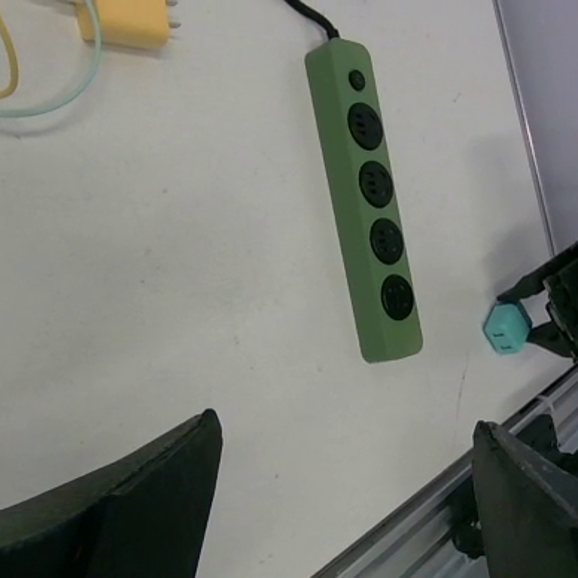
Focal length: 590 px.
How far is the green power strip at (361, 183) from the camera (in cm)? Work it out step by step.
True span ≈ 24.8 cm
Edges: (334, 39), (395, 359)
Span in the image = sqrt((395 - 334)^2 + (359 - 39)^2) = 326 px
Distance from the camera = focal length * true span / span in the image = 590 * 24.8 / 326 = 44.9 cm
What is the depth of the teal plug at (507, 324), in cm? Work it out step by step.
True span ≈ 5.1 cm
Edges: (507, 304), (507, 353)
Span in the image = 353 - 304 = 49 px
Distance from the camera = focal length * true span / span in the image = 590 * 5.1 / 49 = 61.4 cm
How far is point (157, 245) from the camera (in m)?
0.36
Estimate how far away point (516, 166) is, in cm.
67.4
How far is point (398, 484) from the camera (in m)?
0.50
